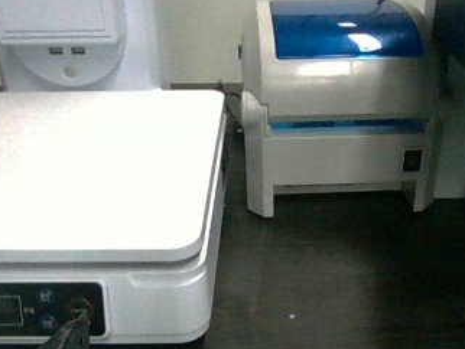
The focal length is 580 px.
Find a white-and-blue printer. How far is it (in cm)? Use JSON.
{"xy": [345, 98], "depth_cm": 48.3}
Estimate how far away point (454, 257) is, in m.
0.482
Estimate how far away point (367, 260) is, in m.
0.485
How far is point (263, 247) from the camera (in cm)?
50.1
